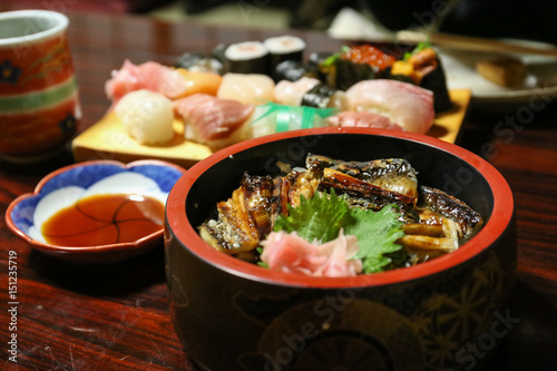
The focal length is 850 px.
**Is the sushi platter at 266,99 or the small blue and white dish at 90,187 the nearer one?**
small blue and white dish

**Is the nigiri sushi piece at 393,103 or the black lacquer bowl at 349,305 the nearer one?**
black lacquer bowl

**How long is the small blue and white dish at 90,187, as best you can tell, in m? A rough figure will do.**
0.10

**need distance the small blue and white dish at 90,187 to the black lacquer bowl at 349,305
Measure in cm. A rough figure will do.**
20

